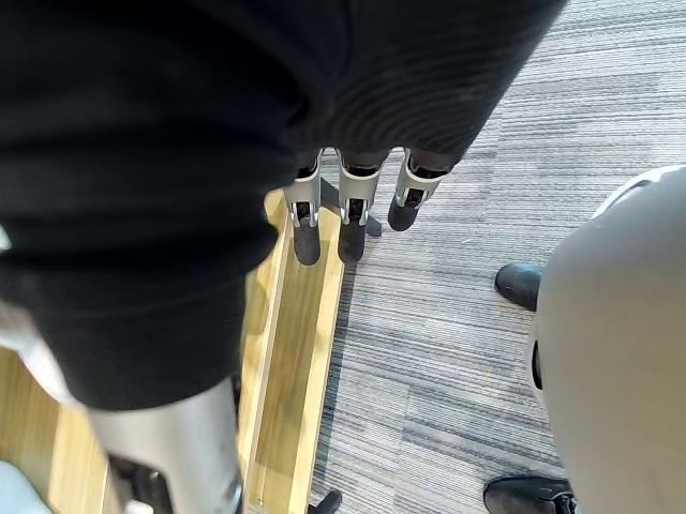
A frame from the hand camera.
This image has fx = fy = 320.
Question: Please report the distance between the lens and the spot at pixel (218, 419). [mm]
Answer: approx. 61mm

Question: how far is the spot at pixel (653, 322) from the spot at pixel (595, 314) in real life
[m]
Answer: approx. 0.022m

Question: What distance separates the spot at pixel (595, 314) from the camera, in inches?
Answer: approx. 4.8in

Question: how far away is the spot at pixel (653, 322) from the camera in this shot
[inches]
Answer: approx. 3.9in

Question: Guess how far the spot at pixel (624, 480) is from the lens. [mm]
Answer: approx. 102mm

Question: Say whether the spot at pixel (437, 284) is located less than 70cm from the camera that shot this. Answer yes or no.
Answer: yes

